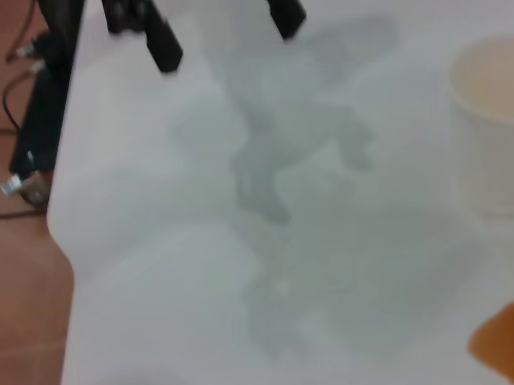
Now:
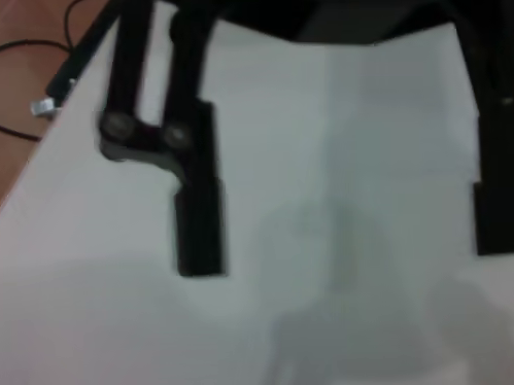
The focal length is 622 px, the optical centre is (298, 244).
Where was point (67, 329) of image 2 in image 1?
[116, 245]
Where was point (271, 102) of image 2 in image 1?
[196, 79]
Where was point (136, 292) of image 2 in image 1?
[150, 213]
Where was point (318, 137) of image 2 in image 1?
[235, 90]
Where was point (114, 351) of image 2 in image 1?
[149, 246]
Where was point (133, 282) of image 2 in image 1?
[146, 209]
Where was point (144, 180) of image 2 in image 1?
[130, 151]
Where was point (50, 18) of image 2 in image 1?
out of view
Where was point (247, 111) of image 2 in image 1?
[182, 90]
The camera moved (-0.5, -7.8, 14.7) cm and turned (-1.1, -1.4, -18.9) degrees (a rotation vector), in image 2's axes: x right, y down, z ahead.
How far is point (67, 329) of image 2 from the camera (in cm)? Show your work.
Same point in image 1: (116, 245)
Lens distortion: small
Corrected for the turn = (116, 245) rotated by (1.1, 1.4, 18.9) degrees = (143, 177)
Disparity in y = 177 - 329 = -152 px
Pixels from centre = 177 - 244 = -67 px
Depth = (focal length × move down - pixels from centre × move ahead) / disparity = (622 × (-7.8) - (-67) × 14.7) / (-152) = (-4851.6 - (-984.9)) / (-152) = -3866.7 / (-152) = 25.4 cm
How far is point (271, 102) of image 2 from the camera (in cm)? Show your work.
Same point in image 1: (196, 79)
Lens distortion: small
Corrected for the turn = (196, 79) rotated by (1.1, 1.4, 18.9) degrees = (272, 45)
Disparity in y = 45 - 102 = -57 px
Pixels from centre = 45 - 244 = -199 px
Depth = (focal length × move down - pixels from centre × move ahead) / disparity = (622 × (-7.8) - (-199) × 14.7) / (-57) = (-4851.6 - (-2925.3)) / (-57) = -1926.3 / (-57) = 33.8 cm
